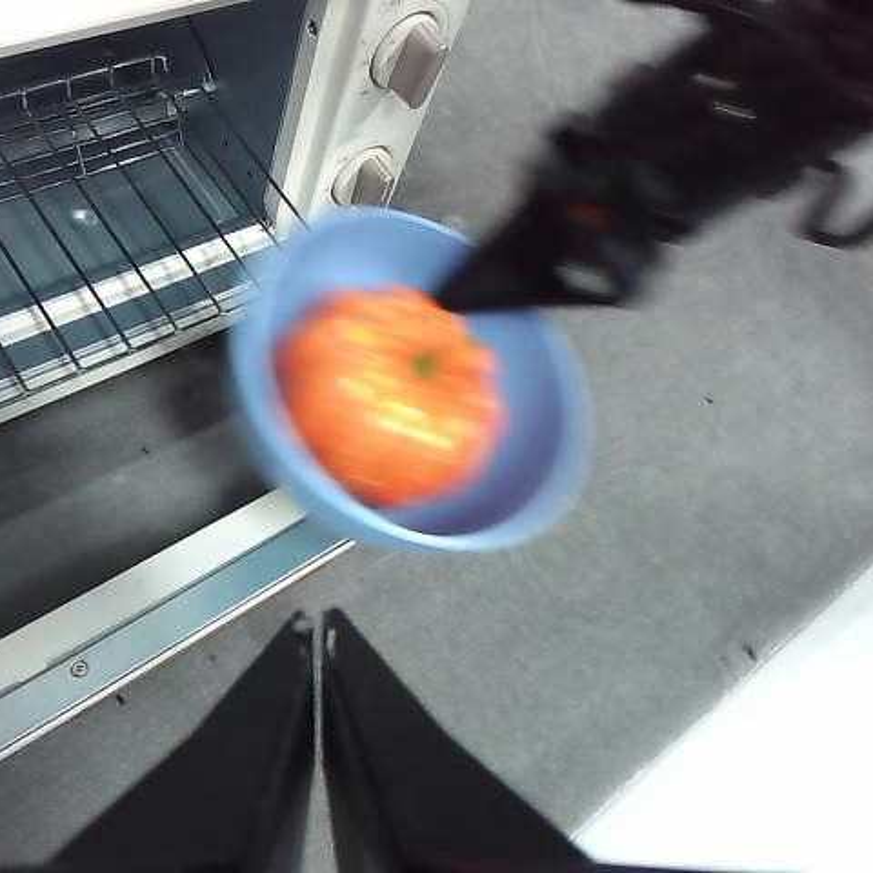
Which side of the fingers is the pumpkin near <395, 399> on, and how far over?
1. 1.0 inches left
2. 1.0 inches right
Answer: 2
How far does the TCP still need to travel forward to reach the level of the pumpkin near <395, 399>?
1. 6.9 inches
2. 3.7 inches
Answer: 1
